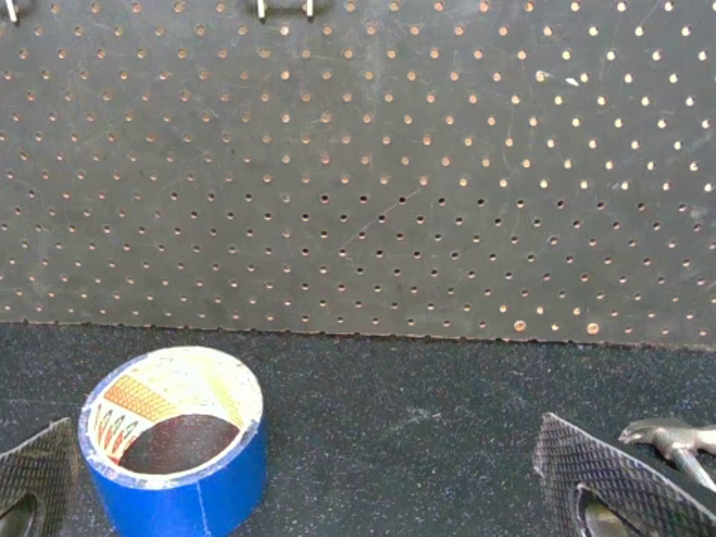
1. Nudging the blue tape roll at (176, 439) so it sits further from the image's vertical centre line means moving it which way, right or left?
left
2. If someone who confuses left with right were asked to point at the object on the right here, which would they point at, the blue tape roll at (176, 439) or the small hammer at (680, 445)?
the blue tape roll
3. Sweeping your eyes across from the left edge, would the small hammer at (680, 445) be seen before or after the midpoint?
after
